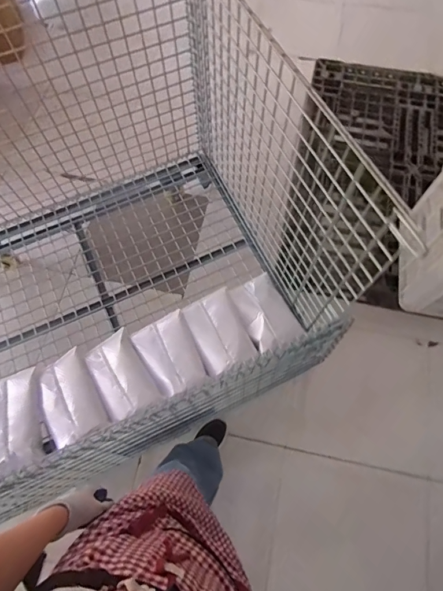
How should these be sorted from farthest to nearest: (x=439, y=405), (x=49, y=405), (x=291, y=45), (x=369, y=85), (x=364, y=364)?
(x=291, y=45) → (x=369, y=85) → (x=364, y=364) → (x=439, y=405) → (x=49, y=405)

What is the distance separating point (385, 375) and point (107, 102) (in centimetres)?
142.0

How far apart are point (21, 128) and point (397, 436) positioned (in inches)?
66.45

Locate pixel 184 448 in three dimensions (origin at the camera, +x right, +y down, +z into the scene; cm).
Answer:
(-11.7, 48.6, 116.8)

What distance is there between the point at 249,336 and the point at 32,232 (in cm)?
97.0

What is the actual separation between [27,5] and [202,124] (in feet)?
2.243

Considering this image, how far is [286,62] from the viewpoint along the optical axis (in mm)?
740

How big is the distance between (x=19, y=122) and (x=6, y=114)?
39 mm

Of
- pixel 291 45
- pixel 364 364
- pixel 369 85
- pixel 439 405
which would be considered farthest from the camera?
pixel 291 45

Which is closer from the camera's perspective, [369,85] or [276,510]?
[276,510]

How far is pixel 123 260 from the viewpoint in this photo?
1413mm

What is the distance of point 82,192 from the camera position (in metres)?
1.489

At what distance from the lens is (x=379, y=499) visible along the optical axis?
4.247ft

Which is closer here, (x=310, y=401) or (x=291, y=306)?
(x=291, y=306)

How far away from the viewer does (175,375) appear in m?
1.147

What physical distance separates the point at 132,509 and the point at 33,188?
1.221 metres

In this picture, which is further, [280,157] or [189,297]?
[189,297]

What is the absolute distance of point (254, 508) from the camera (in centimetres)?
125.3

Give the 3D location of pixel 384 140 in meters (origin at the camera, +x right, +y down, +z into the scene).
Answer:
(0.728, -0.695, 1.643)

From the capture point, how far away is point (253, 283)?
1329mm

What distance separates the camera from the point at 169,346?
1.219 metres

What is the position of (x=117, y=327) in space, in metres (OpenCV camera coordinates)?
(-0.371, 0.112, 1.307)

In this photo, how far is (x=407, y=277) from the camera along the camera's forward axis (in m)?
1.311
